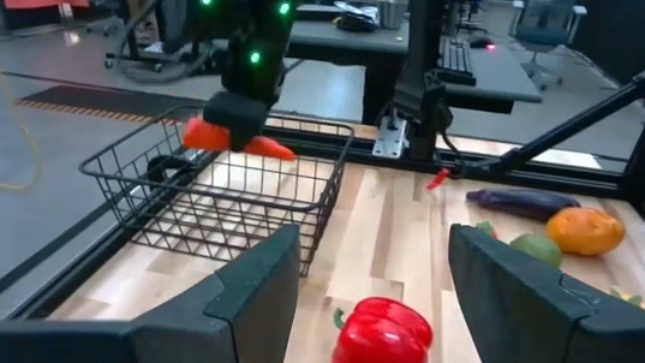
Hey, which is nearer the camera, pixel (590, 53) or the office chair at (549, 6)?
the office chair at (549, 6)
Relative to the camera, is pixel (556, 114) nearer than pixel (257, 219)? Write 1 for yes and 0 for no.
0
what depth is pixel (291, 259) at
about 0.3ft
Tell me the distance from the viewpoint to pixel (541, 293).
about 0.2ft
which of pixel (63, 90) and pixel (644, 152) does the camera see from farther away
pixel (63, 90)
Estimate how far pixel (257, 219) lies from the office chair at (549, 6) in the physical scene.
about 14.0ft
